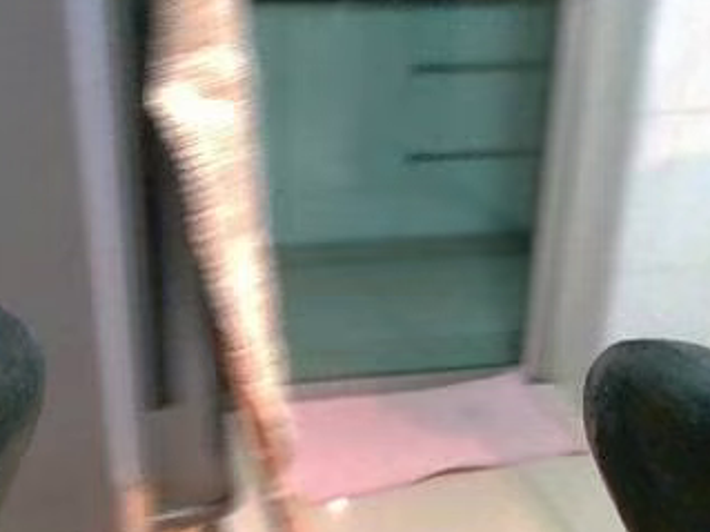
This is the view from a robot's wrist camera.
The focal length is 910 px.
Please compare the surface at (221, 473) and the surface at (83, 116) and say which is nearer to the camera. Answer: the surface at (83, 116)
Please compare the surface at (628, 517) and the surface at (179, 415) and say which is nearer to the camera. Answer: the surface at (628, 517)
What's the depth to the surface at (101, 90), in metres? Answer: around 0.275 m
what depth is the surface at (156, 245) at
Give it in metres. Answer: around 0.295 m
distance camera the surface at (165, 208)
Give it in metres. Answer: around 0.292 m
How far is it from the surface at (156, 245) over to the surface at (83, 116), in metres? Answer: around 0.049 m
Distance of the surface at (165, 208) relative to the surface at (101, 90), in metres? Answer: around 0.043 m
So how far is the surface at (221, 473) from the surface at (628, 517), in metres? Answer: around 0.256 m
